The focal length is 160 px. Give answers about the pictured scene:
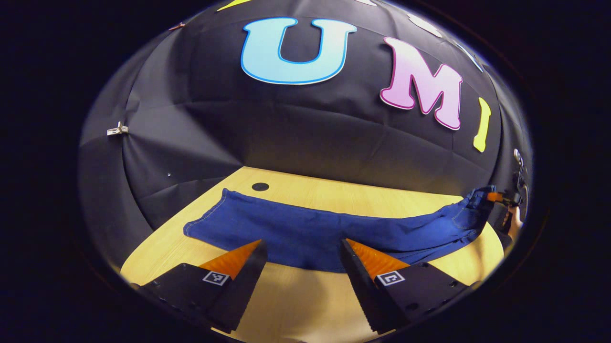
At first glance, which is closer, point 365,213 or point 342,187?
point 365,213

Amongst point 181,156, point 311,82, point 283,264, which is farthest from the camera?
point 181,156

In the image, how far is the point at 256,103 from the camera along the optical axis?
388 mm

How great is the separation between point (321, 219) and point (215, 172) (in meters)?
0.484

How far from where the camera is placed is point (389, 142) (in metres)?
0.417

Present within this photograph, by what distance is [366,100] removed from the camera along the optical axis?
34.2 centimetres

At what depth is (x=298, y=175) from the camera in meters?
0.598

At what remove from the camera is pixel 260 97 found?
37.1 centimetres

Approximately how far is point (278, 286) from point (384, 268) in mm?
193

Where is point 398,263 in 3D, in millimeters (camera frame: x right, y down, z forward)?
(70, 76, 80)

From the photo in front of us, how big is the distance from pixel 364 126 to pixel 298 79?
0.779 feet

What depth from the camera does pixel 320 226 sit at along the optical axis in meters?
0.338

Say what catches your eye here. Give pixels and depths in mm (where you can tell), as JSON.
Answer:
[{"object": "jeans", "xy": [324, 233], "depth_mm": 316}, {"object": "counter", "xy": [305, 305]}]

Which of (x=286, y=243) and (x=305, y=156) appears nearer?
(x=286, y=243)

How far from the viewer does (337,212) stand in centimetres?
40.5

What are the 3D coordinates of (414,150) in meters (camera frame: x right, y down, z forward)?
(0.367, -0.090, 0.415)

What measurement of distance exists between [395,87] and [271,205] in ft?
1.630

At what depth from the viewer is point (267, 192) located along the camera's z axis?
47.0cm
